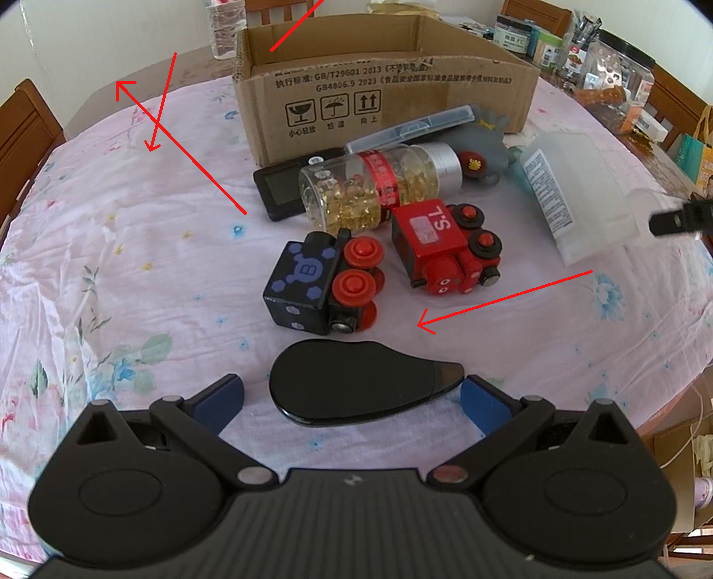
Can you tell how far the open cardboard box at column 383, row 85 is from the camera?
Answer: Roughly 196 mm.
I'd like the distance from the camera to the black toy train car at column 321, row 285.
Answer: Roughly 145 mm.
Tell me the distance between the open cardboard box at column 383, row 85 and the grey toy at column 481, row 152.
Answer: Roughly 82 mm.
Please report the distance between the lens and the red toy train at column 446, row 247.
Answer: Roughly 158 mm.
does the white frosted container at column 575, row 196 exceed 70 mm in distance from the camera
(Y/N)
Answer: Y.
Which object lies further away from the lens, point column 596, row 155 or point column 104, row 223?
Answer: Point column 104, row 223.
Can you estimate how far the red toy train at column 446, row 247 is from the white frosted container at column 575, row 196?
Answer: Roughly 96 mm.
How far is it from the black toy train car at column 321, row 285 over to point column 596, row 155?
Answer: Roughly 211 mm.
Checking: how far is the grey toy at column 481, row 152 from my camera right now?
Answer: Roughly 190 mm.
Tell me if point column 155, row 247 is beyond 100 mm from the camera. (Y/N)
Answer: Y.
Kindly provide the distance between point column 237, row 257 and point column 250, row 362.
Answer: Roughly 68 mm.
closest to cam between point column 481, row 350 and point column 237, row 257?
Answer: Point column 481, row 350.
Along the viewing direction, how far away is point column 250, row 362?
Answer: Roughly 154 mm.
